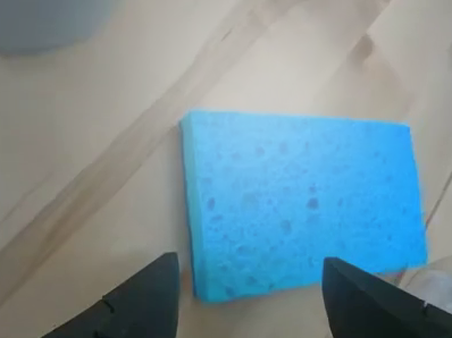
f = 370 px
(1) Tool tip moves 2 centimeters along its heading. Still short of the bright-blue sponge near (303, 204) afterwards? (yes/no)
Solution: Yes.
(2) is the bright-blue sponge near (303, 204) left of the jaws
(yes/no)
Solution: No.
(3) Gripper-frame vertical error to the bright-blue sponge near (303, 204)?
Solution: 0.8 centimeters up.
